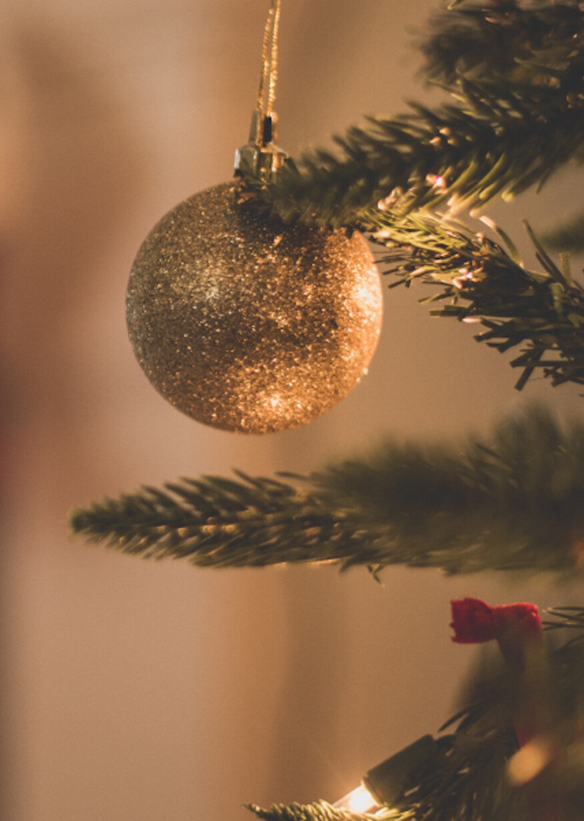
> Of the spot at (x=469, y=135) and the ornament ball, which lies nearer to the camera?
the spot at (x=469, y=135)
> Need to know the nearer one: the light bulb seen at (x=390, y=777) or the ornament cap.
the light bulb
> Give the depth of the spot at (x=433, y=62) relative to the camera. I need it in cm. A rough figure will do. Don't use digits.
twenty-seven centimetres
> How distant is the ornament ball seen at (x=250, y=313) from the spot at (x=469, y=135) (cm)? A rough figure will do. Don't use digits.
eight centimetres
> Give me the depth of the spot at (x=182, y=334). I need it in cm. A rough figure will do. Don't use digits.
twenty-eight centimetres
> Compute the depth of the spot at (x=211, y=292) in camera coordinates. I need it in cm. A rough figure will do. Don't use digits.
twenty-eight centimetres
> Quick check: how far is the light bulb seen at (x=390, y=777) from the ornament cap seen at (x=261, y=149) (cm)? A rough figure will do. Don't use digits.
seventeen centimetres
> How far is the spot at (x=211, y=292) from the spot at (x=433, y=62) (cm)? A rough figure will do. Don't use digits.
eight centimetres
